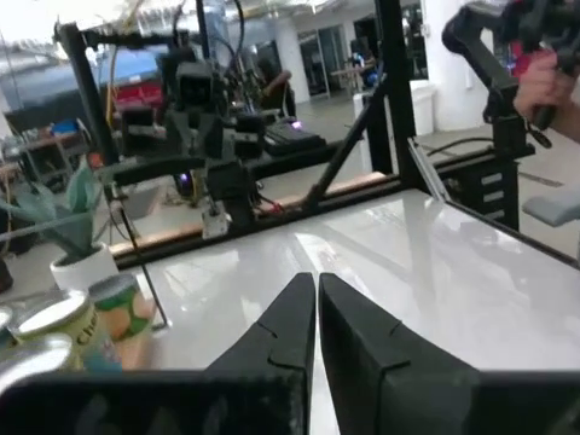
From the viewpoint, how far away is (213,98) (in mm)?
514

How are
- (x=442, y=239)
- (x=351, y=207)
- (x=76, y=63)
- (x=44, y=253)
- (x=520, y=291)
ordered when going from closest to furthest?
(x=520, y=291)
(x=442, y=239)
(x=351, y=207)
(x=76, y=63)
(x=44, y=253)

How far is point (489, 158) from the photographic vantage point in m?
0.825

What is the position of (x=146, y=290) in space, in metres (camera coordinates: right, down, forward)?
(-0.240, 0.123, 0.648)

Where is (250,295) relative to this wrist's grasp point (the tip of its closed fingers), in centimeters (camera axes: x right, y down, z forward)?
(-6.4, 9.1, 44.9)

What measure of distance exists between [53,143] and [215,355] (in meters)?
4.927

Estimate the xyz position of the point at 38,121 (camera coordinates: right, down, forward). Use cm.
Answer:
(-284.9, -108.6, 432.3)

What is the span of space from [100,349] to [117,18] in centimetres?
104.5

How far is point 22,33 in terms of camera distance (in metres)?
4.047

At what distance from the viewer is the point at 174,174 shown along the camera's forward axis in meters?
1.143

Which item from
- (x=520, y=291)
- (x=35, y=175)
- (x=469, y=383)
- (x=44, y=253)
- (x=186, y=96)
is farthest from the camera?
(x=35, y=175)

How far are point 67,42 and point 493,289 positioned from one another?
1123 mm

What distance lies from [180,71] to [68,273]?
384mm

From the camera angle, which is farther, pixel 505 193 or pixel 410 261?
pixel 505 193

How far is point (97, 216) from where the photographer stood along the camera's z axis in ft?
2.219

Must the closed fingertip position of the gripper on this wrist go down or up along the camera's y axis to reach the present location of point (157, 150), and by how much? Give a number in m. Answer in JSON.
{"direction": "up", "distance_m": 0.109}

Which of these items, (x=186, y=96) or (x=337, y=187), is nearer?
(x=186, y=96)

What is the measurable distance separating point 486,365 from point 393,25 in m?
0.615

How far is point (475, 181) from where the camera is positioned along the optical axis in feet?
2.733

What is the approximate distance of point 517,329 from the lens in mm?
381

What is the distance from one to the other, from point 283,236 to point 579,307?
45.8 cm

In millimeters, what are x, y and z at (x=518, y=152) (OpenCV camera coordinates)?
(481, -136, 832)

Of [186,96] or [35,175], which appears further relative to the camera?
[35,175]

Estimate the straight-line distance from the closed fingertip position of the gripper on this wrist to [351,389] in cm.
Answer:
3.9

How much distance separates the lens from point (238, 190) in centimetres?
75.7

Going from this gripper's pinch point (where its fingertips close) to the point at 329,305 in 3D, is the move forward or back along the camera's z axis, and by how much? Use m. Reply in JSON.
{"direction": "back", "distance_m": 0.023}

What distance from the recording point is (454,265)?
51.3 cm
